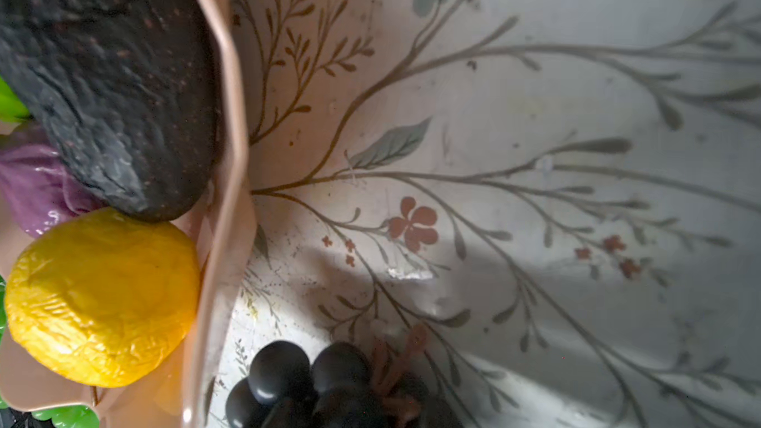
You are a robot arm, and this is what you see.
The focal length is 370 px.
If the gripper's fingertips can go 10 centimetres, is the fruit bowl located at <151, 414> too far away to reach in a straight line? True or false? false
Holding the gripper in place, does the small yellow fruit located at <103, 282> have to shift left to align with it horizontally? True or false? false
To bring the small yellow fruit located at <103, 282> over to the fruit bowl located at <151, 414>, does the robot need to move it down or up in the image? down
